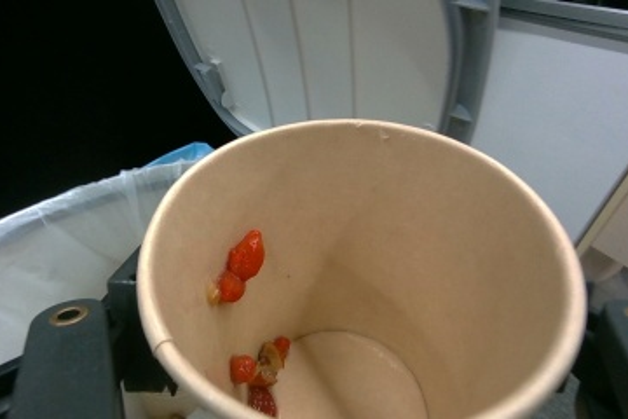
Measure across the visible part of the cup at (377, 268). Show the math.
Actual size ≈ 7.9 cm
Opposite edges: (140, 268), (580, 268)
Size in pixels = 580 - 140 = 440 px
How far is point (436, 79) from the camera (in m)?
0.15
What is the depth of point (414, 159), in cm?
10.7
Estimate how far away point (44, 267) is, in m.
0.23
